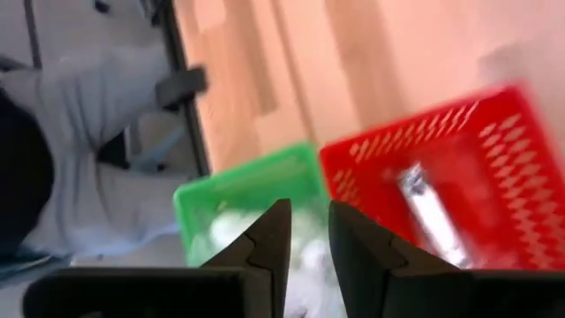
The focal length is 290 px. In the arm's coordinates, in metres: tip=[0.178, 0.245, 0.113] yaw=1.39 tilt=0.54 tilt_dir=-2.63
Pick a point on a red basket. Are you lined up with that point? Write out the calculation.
Red basket: at (475, 141)
Going straight down, the gripper lands at: (351, 192)
Error right in the image ≈ 0.083 m
Error up in the image ≈ 0.035 m
Image right, in the arm's axes = (cos(yaw), sin(yaw)) = (cos(1.39), sin(1.39)) = (0.180, 0.984)
Image up, in the arm's axes = (-sin(yaw), cos(yaw)) = (-0.984, 0.180)
Move = error right * image right + error up * image up = 0.083 * (0.180, 0.984) + 0.035 * (-0.984, 0.180) = (-0.020, 0.088) m
Target = tip + move = (0.178, 0.245) + (-0.020, 0.088) = (0.158, 0.333) m
Distance to move = sqrt((-0.020)^2 + 0.088^2) = 0.090 m
Lined up (within 0.02 m)? 0.090 >= 0.02, so no
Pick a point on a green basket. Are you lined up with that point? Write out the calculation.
Green basket: at (283, 175)
Going straight down, the gripper lands at: (351, 192)
Error right in the image ≈ -0.045 m
Error up in the image ≈ 0.013 m
Image right, in the arm's axes = (cos(yaw), sin(yaw)) = (cos(1.39), sin(1.39)) = (0.180, 0.984)
Image up, in the arm's axes = (-sin(yaw), cos(yaw)) = (-0.984, 0.180)
Move = error right * image right + error up * image up = -0.045 * (0.180, 0.984) + 0.013 * (-0.984, 0.180) = (-0.021, -0.042) m
Target = tip + move = (0.178, 0.245) + (-0.021, -0.042) = (0.157, 0.203) m
Distance to move = sqrt((-0.021)^2 + (-0.042)^2) = 0.047 m
Lined up (within 0.02 m)? 0.047 >= 0.02, so no
